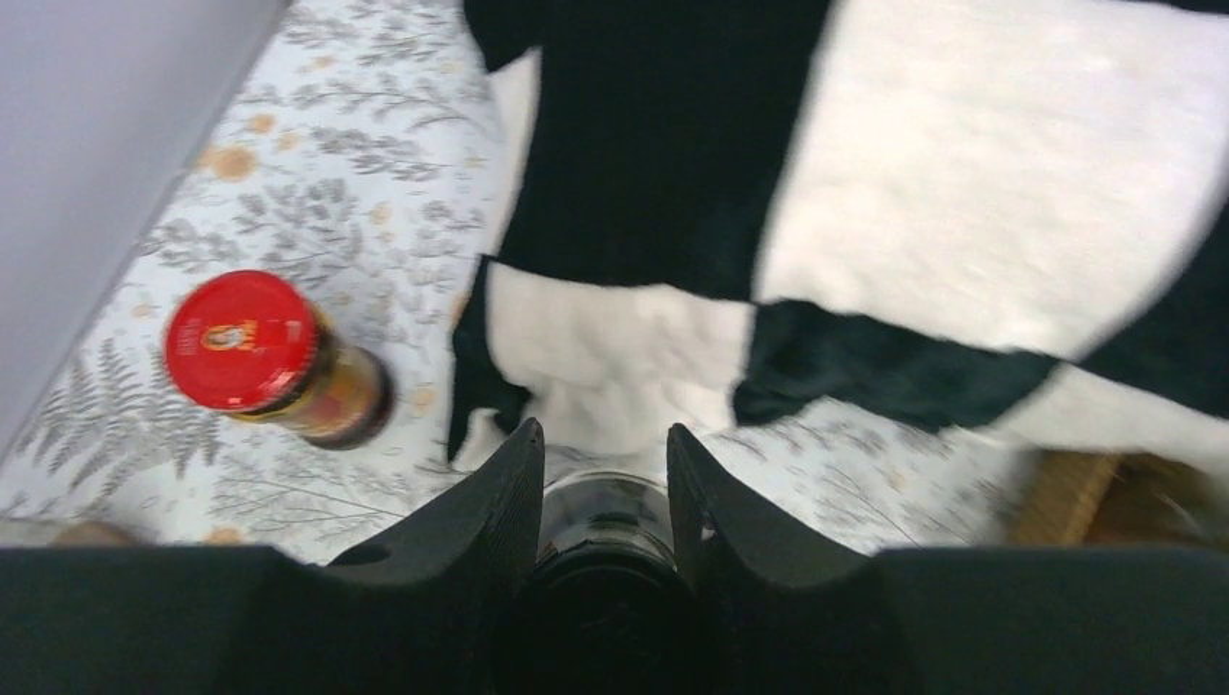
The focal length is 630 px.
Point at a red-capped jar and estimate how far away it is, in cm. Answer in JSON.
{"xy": [263, 362], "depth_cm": 27.1}
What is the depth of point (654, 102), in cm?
27.6
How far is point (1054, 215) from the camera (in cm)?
23.9
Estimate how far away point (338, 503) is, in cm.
38.4
